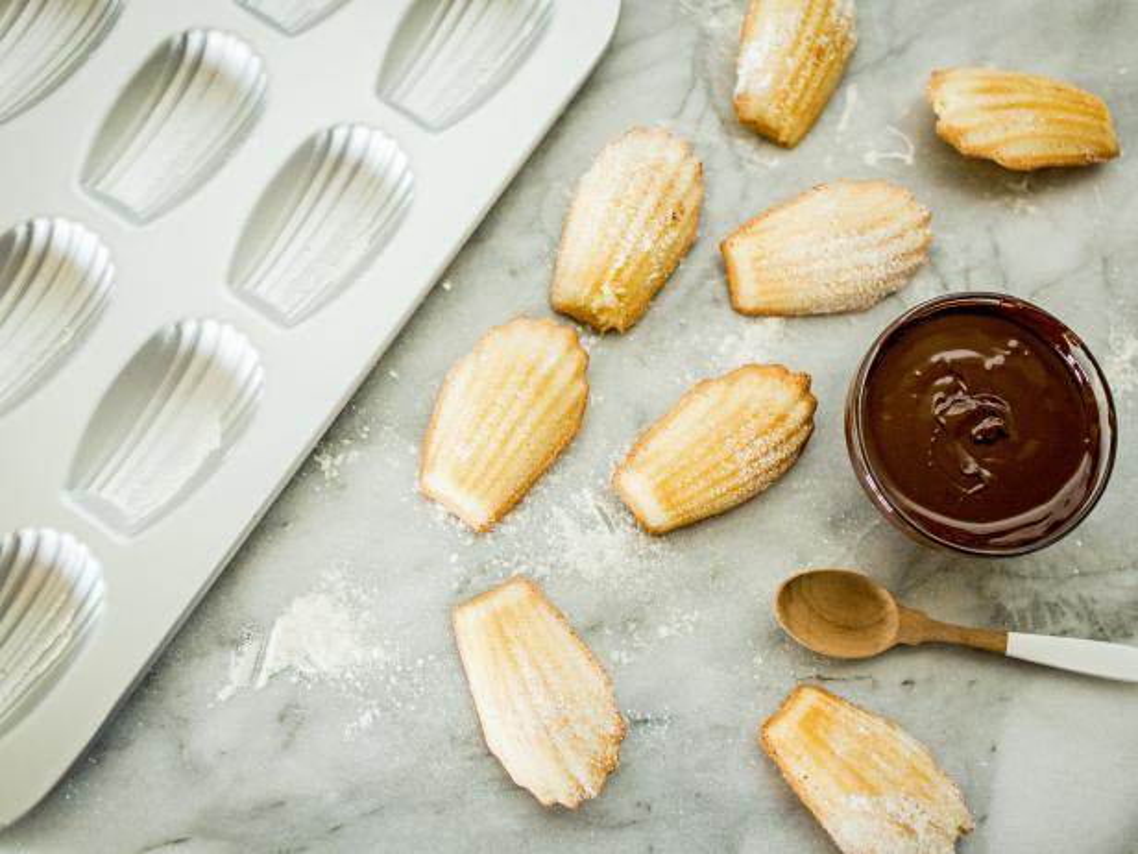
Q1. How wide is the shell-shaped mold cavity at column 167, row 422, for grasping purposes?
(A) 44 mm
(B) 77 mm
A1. A

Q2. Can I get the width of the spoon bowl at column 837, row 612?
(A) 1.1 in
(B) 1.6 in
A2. A

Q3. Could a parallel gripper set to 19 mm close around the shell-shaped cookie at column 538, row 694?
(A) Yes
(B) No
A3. B

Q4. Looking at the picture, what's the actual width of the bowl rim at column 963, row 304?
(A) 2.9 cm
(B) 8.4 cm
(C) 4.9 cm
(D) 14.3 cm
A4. B

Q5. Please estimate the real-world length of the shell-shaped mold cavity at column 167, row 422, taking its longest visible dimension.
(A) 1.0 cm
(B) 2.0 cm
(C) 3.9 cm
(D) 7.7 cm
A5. D

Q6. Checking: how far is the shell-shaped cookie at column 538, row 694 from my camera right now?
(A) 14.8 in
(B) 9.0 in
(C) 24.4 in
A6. C

